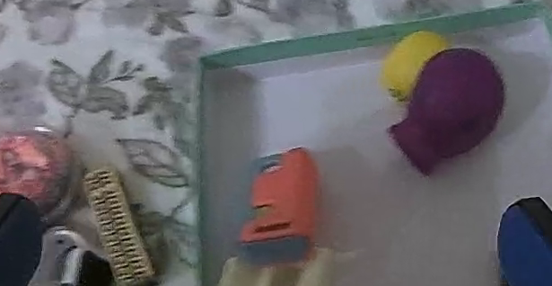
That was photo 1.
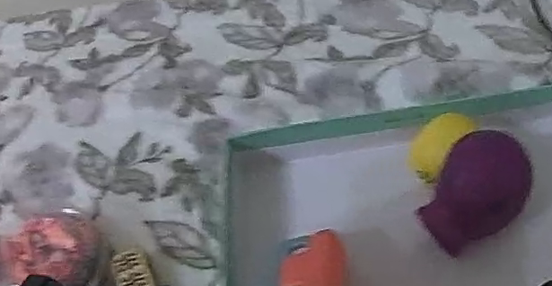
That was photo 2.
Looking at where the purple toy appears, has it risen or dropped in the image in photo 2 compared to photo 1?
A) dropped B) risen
A)
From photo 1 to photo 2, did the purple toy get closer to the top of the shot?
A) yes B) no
B)
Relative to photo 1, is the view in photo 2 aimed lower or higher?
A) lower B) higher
B)
